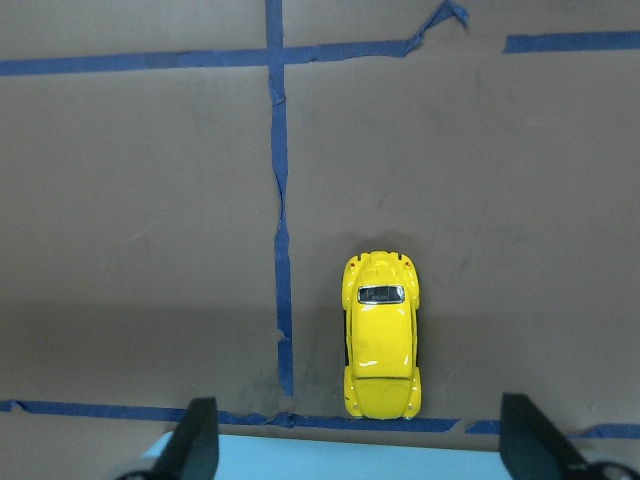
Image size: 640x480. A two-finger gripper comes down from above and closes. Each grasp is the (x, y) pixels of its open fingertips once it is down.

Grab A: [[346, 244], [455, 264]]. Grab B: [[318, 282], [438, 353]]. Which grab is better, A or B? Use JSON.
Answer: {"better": "B", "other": "slips"}

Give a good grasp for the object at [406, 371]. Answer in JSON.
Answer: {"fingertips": [[331, 334], [432, 334]]}

